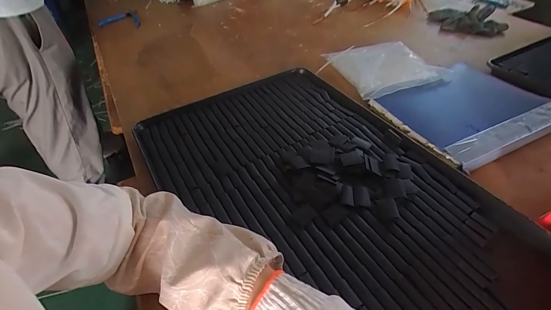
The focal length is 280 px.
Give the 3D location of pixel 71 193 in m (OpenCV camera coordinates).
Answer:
(-0.184, 0.035, 0.251)

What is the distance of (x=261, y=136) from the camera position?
19.80 inches

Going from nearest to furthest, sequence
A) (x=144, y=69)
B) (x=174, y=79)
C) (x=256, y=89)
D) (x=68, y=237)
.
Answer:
(x=68, y=237) < (x=256, y=89) < (x=174, y=79) < (x=144, y=69)

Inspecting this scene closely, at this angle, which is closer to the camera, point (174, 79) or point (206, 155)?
point (206, 155)

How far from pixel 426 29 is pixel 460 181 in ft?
2.151

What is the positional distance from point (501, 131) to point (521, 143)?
0.038 m

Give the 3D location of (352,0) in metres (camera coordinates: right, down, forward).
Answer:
(0.275, -0.557, 1.005)

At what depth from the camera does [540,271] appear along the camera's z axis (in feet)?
1.058

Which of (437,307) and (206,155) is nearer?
(437,307)

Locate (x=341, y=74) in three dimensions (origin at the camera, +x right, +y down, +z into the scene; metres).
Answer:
(0.154, -0.189, 0.654)

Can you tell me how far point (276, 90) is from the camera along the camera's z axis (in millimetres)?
609

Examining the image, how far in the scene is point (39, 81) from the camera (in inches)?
30.06

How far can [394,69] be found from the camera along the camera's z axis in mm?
600

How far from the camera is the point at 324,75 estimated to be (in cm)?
66.4

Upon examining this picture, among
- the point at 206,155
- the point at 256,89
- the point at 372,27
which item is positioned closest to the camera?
the point at 206,155

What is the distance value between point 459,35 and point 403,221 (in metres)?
0.746

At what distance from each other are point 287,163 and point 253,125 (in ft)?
0.405

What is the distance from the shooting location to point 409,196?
0.397 metres

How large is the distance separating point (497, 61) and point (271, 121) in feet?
1.938

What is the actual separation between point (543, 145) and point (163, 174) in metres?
0.667

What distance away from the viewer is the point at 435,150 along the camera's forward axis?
0.465 metres

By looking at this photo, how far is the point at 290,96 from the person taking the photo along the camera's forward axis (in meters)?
0.586

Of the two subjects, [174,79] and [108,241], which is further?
[174,79]
